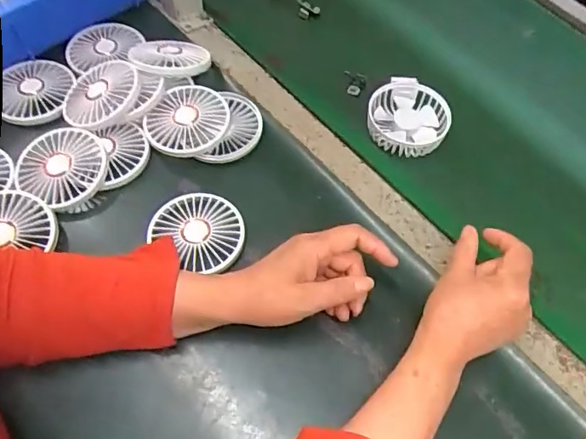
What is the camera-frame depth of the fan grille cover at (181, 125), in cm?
55.5
